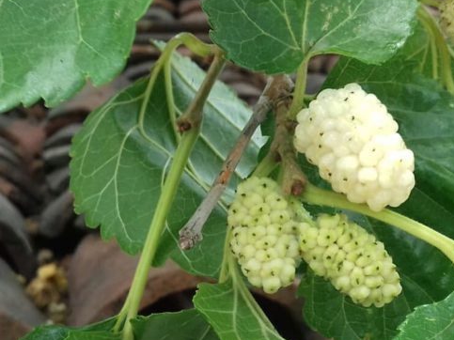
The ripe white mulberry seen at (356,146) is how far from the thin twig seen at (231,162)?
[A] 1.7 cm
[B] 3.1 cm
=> [B] 3.1 cm
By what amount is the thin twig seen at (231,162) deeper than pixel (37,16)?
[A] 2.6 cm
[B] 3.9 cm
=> [B] 3.9 cm
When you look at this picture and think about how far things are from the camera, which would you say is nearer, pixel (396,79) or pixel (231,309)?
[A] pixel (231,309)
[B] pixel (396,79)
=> [A] pixel (231,309)
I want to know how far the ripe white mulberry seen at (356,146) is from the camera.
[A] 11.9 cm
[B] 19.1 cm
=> [B] 19.1 cm
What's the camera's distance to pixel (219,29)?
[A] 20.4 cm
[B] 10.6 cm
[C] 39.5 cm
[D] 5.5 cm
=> [A] 20.4 cm
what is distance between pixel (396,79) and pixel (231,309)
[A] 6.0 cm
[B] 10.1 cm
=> [A] 6.0 cm
